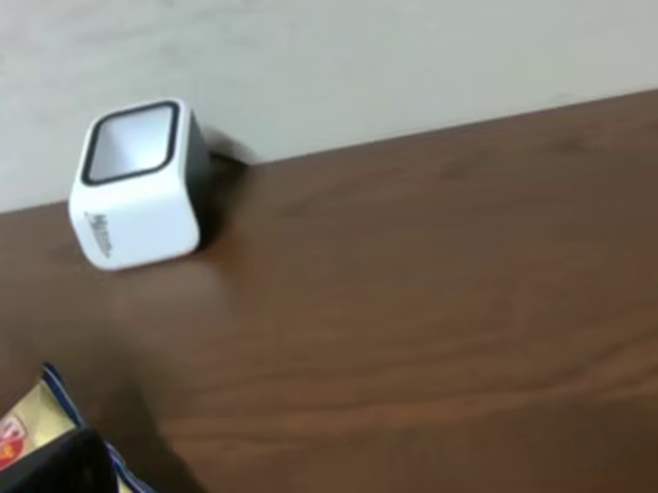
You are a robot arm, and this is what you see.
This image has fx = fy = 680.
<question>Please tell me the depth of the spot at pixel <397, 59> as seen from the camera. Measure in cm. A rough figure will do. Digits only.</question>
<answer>55</answer>
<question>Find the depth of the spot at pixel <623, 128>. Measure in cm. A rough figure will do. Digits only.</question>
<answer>50</answer>
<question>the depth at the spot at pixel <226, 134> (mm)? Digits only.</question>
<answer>615</answer>
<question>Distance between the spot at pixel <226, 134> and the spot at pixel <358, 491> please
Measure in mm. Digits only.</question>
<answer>390</answer>
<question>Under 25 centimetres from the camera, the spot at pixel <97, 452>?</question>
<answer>Yep.</answer>
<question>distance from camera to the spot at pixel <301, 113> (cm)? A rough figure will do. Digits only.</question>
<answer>59</answer>
